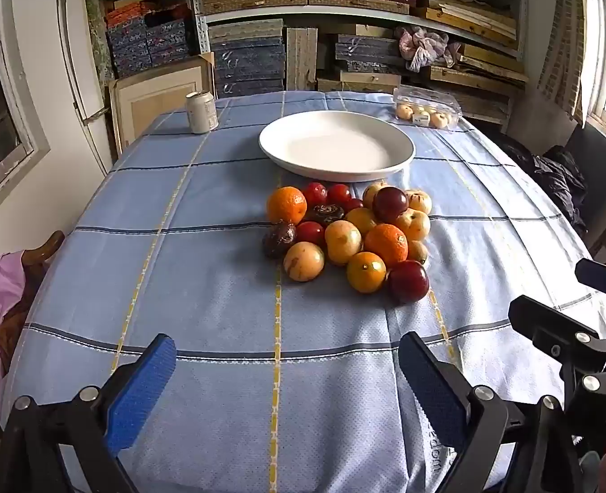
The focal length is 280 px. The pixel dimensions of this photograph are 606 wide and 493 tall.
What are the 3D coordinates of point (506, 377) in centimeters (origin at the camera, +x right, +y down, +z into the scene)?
(19.6, 12.0, 18.7)

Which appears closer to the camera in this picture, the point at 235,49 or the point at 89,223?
the point at 89,223

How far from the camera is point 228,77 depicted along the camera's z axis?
128.6 centimetres

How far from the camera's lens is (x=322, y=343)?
227 millimetres

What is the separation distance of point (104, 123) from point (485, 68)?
7.348 ft

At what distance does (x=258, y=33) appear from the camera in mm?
1124

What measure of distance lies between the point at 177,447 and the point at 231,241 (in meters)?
0.227

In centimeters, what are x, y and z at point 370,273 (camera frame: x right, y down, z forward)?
(6.0, 2.3, 24.1)

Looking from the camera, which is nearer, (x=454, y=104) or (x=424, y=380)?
(x=424, y=380)

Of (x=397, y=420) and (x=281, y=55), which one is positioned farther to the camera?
(x=281, y=55)

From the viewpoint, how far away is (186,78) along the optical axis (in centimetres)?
116.7

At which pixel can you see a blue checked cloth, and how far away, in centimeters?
[207,293], 26.2 centimeters

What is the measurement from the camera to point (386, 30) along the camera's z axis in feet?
3.841

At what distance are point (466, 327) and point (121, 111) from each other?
1.765 metres

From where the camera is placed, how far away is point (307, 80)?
4.425ft

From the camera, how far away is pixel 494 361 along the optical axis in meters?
0.200

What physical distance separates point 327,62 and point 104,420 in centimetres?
172.0

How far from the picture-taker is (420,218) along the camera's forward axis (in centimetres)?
29.7
